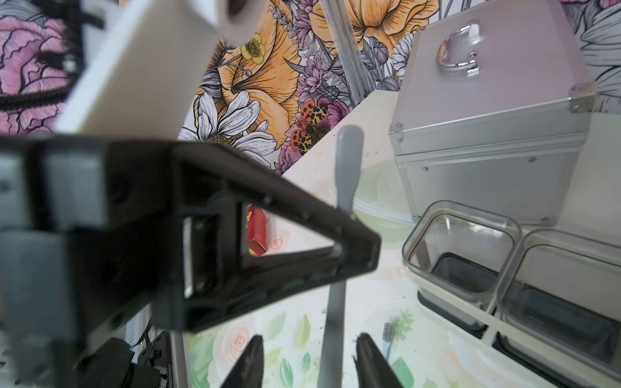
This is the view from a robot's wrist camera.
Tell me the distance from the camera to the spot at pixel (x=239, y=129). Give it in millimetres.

The spot at pixel (x=239, y=129) sits about 604 mm away.

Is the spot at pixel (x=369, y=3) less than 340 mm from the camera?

no

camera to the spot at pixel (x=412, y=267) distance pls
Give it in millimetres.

Roughly 223 mm from the viewpoint.

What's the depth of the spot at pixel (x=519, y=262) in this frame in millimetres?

It's 187 mm away.

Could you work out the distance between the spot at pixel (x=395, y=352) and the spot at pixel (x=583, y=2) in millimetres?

About 459 mm, straight-line.

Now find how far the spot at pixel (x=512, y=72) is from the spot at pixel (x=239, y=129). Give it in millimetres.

About 525 mm apart.

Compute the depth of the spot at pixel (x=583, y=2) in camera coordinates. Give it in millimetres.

Roughly 308 mm.

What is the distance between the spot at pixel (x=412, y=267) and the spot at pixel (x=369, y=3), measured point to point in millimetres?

Around 563 mm, point to point.

